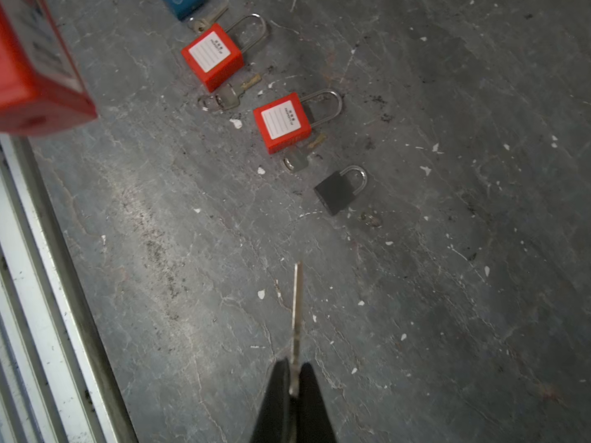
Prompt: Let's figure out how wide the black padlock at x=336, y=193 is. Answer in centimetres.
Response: 3.2 centimetres

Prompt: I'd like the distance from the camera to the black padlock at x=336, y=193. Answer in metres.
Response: 0.273 metres

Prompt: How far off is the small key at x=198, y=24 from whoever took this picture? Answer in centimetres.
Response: 28.8 centimetres

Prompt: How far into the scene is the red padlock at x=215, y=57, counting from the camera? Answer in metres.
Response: 0.265 metres

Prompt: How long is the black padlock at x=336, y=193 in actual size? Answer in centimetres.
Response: 5.6 centimetres

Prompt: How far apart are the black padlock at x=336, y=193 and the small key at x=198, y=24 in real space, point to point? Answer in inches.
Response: 8.5 inches

